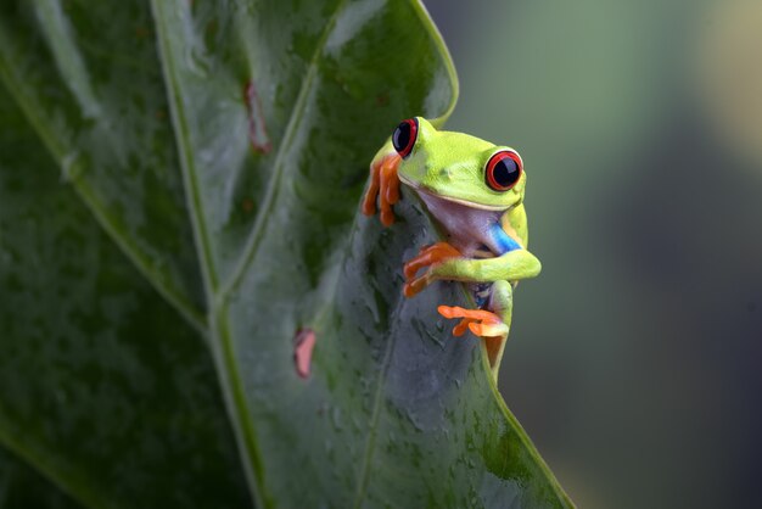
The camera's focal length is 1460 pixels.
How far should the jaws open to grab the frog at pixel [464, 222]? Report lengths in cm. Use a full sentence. The span of the frog at pixel [464, 222] from edge to edge is 2.1 cm.
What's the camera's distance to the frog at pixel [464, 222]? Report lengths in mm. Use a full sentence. Looking through the camera, the frog at pixel [464, 222] is about 212 mm away.
